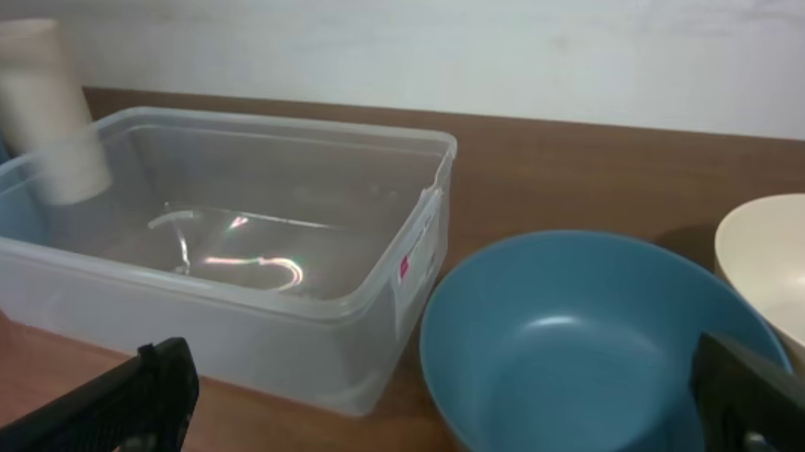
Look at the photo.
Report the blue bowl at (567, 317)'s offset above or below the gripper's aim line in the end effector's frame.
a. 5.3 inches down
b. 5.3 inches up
a.
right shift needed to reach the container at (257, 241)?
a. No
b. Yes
a.
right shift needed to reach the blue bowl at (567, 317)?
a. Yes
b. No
a.
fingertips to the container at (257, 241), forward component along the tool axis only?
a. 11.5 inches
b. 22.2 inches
a.
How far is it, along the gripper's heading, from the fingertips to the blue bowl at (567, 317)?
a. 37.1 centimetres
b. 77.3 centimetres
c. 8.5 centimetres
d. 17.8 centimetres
d.
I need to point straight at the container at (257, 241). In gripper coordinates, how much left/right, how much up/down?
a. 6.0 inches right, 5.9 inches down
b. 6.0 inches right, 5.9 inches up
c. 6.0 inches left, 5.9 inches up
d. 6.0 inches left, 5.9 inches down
d.
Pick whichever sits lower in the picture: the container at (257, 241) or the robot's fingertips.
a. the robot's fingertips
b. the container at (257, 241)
a.
